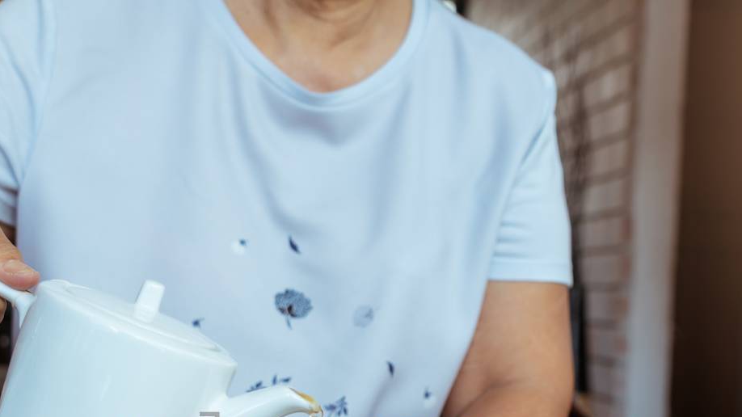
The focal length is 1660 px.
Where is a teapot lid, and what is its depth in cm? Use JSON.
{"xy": [146, 318], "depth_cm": 84.1}
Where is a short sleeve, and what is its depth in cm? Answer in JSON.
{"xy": [535, 211], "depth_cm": 144.1}
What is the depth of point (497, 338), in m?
1.442
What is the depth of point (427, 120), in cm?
142.1
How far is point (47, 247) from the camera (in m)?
1.345
